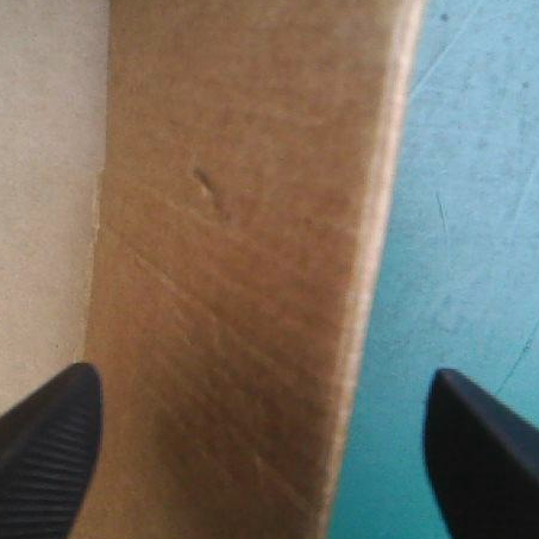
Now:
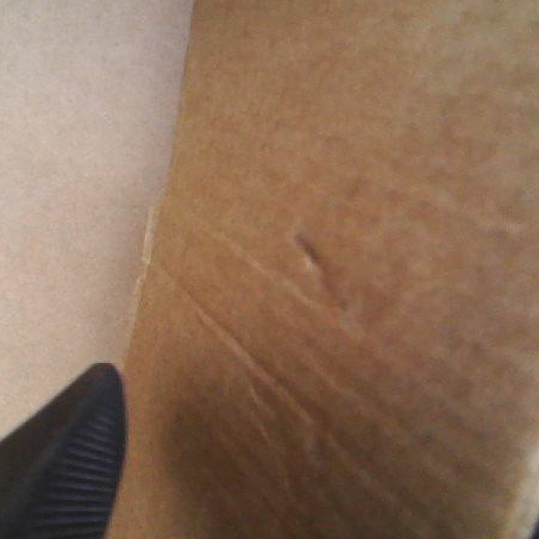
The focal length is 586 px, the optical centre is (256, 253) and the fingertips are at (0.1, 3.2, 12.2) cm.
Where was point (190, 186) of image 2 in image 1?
[121, 150]
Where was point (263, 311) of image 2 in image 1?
[178, 240]
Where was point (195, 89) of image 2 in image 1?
[116, 65]
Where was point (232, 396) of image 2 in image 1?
[164, 320]
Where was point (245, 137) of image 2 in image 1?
[153, 96]
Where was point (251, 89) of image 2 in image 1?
[153, 54]
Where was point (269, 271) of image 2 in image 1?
[180, 206]
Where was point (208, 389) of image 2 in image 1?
[147, 320]
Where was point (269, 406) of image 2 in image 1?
[189, 319]
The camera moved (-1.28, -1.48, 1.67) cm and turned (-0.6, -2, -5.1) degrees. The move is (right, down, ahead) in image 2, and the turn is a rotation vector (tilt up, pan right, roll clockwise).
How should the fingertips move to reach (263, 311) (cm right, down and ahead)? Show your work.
In image 1: (178, 240)
Lens distortion: small
With the camera's turn undone = (178, 240) rotated by (0.6, 2, 5.1) degrees = (200, 228)
Disparity in y = 228 − 311 = -83 px
Pixels from centre = 228 − 253 = -25 px
Depth = (focal length × move down − pixels from centre × move ahead) / disparity = (586 × (-1.48) − (-25) × 1.67) / (-83) = (-867.28 − (-41.75)) / (-83) = -825.53 / (-83) = 9.9 cm
Right of the camera = (x − centre x) × depth / focal length = (263 − 256) × 9.9 / 586 = 0.1 cm
Down from the camera = (y − centre y) × depth / focal length = (311 − 253) × 9.9 / 586 = 1.0 cm
Offset = (right, down, depth) − fingertips = (0.1, 1.0, 9.9) − (0.1, 3.2, 12.2) = (0.0, -2.2, -2.3) cm
Is that point where the fingertips would close? no
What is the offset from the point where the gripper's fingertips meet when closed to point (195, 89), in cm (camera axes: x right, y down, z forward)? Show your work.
In image 1: (116, 65)
Lens distortion: small
With the camera's turn undone = (116, 65) rotated by (0.6, 2, 5.1) degrees = (154, 49)
Disparity in x = 154 − 195 = -41 px
Pixels from centre = 154 − 256 = -102 px
Depth = (focal length × move right − pixels from centre × move ahead) / disparity = (586 × (-1.28) − (-102) × 1.67) / (-41) = (-750.08 − (-170.34)) / (-41) = -579.74 / (-41) = 14.1 cm
Right of the camera = (x − centre x) × depth / focal length = (195 − 256) × 14.1 / 586 = -1.5 cm
Down from the camera = (y − centre y) × depth / focal length = (89 − 253) × 14.1 / 586 = -3.9 cm
Offset = (right, down, depth) − fingertips = (-1.5, -3.9, 14.1) − (0.1, 3.2, 12.2) = (-1.6, -7.1, 1.9) cm
Is that point where the fingertips would close? no
